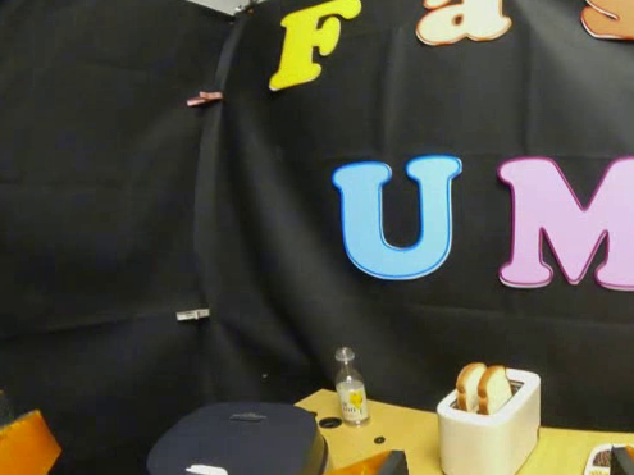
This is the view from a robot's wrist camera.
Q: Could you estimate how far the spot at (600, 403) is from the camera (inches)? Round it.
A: ~25 inches
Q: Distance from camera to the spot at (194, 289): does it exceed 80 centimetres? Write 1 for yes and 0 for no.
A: 1
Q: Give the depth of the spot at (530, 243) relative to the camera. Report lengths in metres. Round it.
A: ~0.75 metres
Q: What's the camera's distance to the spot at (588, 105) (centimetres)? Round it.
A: ~68 centimetres
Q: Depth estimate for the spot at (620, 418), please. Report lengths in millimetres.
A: ~616 millimetres
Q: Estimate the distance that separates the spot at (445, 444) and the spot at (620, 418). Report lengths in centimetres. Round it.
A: ~45 centimetres
